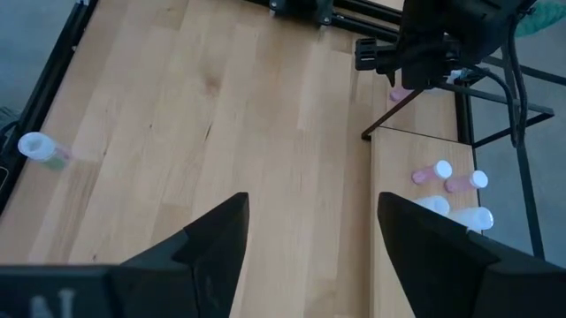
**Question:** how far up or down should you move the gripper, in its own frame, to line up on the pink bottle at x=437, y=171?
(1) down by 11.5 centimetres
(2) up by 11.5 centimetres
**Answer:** (1) down by 11.5 centimetres

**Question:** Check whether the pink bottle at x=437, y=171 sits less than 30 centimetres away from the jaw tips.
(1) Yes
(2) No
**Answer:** (2) No

